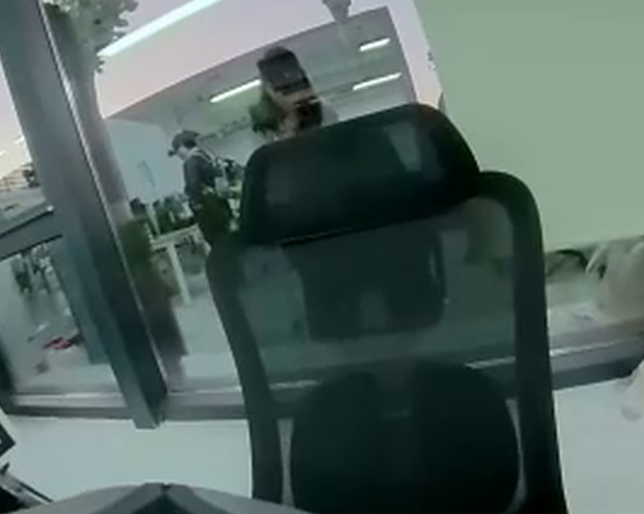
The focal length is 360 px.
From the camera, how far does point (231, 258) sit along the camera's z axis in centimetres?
61.8

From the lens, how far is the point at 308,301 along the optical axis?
0.59 metres

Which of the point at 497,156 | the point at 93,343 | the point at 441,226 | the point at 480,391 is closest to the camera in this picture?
the point at 480,391

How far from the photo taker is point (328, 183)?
59.3 centimetres

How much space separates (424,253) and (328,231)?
0.495 ft

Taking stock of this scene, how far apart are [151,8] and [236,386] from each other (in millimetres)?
1016

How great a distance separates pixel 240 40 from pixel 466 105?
0.46 m

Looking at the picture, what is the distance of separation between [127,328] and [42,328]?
0.47 m

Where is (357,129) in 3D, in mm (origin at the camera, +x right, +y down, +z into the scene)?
(61, -199, 600)

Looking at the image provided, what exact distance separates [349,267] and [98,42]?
31.98 inches

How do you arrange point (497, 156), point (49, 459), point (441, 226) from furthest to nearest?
point (49, 459) > point (497, 156) > point (441, 226)

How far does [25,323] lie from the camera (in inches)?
40.13

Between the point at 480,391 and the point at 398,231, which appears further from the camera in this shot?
the point at 398,231

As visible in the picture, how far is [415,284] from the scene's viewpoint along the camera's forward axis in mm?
577

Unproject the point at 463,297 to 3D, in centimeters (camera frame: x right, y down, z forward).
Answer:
(21.0, 5.5, 56.5)

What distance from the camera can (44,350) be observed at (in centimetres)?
103.9

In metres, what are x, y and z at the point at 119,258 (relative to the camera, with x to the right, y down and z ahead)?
(-0.544, -0.008, 0.897)

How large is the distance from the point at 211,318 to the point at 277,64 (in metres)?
0.65

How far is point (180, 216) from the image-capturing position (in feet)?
2.87

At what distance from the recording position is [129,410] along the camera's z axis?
90.1 centimetres

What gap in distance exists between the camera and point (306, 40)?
0.72 metres

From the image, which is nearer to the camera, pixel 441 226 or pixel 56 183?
pixel 441 226

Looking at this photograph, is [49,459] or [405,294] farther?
[49,459]
